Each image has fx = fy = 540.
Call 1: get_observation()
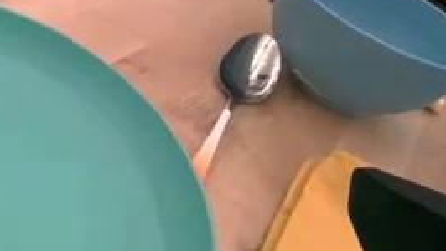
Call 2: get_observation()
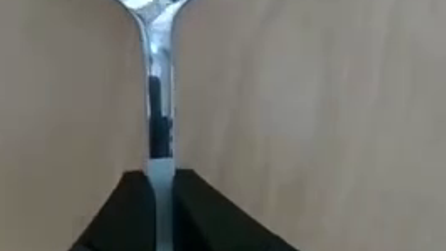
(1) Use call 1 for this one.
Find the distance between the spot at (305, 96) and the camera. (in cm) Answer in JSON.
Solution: {"result_cm": 43.7}
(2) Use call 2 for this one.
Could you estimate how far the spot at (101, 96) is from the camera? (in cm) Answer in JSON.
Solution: {"result_cm": 12.3}
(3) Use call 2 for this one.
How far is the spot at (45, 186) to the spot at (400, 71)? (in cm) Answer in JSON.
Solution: {"result_cm": 8.7}
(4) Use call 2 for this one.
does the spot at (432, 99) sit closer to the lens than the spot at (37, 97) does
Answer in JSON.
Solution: {"result": false}
